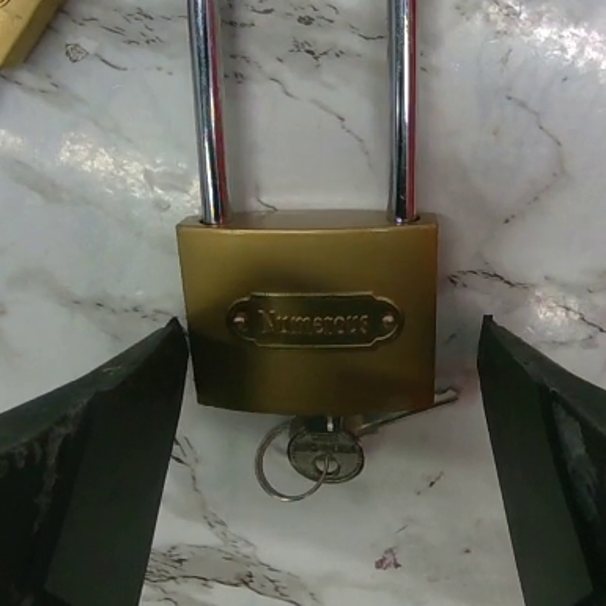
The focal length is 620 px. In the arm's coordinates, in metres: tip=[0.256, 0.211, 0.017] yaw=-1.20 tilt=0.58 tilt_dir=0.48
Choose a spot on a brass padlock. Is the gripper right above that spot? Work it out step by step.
Brass padlock: at (310, 303)
Where the gripper would land: (329, 340)
Error right in the picture ≈ -0.003 m
Error up in the picture ≈ 0.014 m
Picture right, in the arm's axes = (cos(yaw), sin(yaw)) = (cos(-1.20), sin(-1.20)) = (0.362, -0.932)
Picture up, in the arm's axes = (-sin(yaw), cos(yaw)) = (0.932, 0.362)
Move = error right × picture right + error up × picture up = -0.003 × (0.362, -0.932) + 0.014 × (0.932, 0.362) = (0.012, 0.008) m
New position = tip + move = (0.256, 0.211) + (0.012, 0.008) = (0.268, 0.219) m
Length of the move = √(0.012² + 0.008²) = 0.014 m
Lined up (within 0.02 m)? 0.014 < 0.02, so yes
